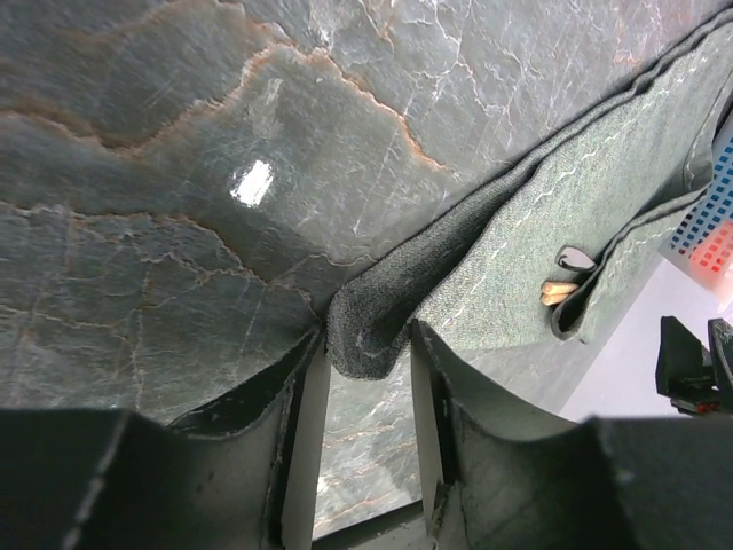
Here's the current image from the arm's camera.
How far from the camera would you say the napkin @ (538, 206) is?
Options: 160 millimeters | 224 millimeters
Answer: 224 millimeters
How far from the camera would you say the surface at (209, 36) is?
Options: 194 millimeters | 126 millimeters | 301 millimeters | 81 millimeters
Answer: 81 millimeters
How far from the camera would you say the surface at (695, 24) is?
Options: 502 millimeters | 78 millimeters | 145 millimeters | 270 millimeters
Answer: 270 millimeters
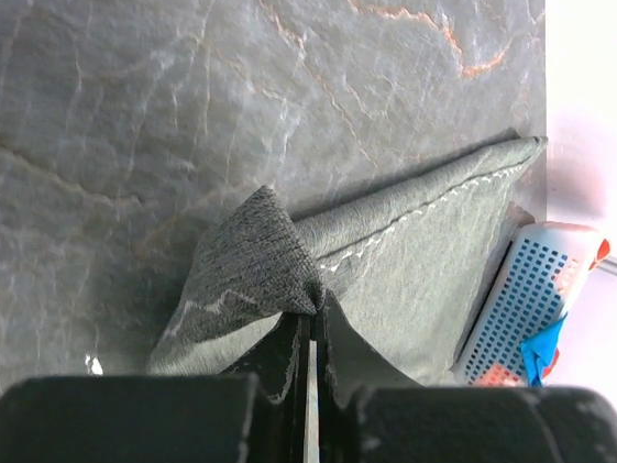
How far from the camera would you say the basket @ (521, 308) is?
Options: 298 millimeters | 602 millimeters
Answer: 602 millimeters
How far from the camera would you say the napkin @ (422, 253) is?
Options: 42 millimeters | 173 millimeters | 85 millimeters | 351 millimeters
Answer: 351 millimeters
How far from the camera would you say the surface at (429, 125) is?
Options: 271 millimeters | 470 millimeters
Answer: 271 millimeters
